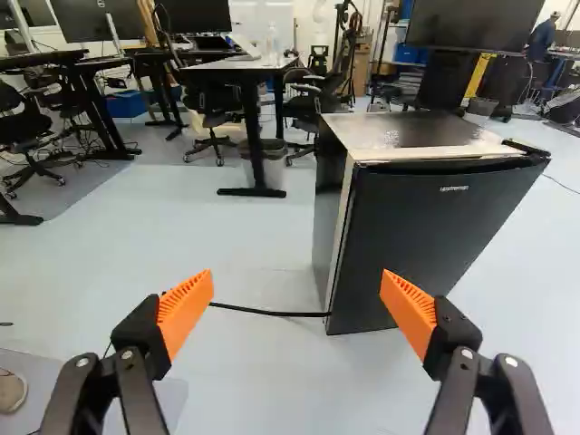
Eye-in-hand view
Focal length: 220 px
In this photo, of the spot at pixel (59, 294) and the spot at pixel (471, 218), the one closer to the camera is the spot at pixel (471, 218).
Measured from the camera, the spot at pixel (534, 244) is 1.33 m away.
Taking depth into account, the spot at pixel (328, 57) and the spot at pixel (534, 244) are 3.35 m apart.
The actual distance between the spot at pixel (59, 294) and the spot at pixel (329, 98) is close to 2.02 m.
The distance from the camera to the spot at pixel (94, 201) comes out to 1.69 m.
